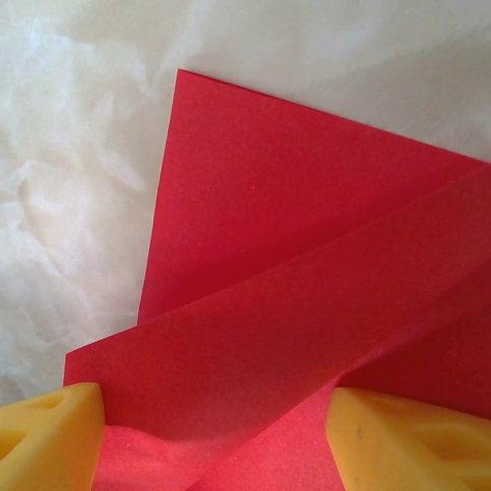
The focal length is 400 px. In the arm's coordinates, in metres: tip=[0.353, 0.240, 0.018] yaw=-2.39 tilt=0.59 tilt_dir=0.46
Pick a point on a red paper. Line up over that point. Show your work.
Red paper: pixel (270, 178)
Spot straight below the gripper: (222, 401)
Gap right in the picture ≈ 0.005 m
Gap up in the picture ≈ 0.051 m
Picture right, in the arm's axes = (cos(yaw), sin(yaw)) = (cos(-2.39), sin(-2.39)) = (-0.731, -0.683)
Picture up, in the arm's axes = (-sin(yaw), cos(yaw)) = (0.683, -0.731)
Move = gap right · picture right + gap up · picture up = 0.005 · (-0.731, -0.683) + 0.051 · (0.683, -0.731) = (0.031, -0.041) m
Goal = tip + move = (0.353, 0.240) + (0.031, -0.041) = (0.384, 0.199) m
Distance to move = √(0.031² + (-0.041)²) = 0.051 m
Lined up to begin with (within 0.02 m)? 0.051 ≥ 0.02, so no
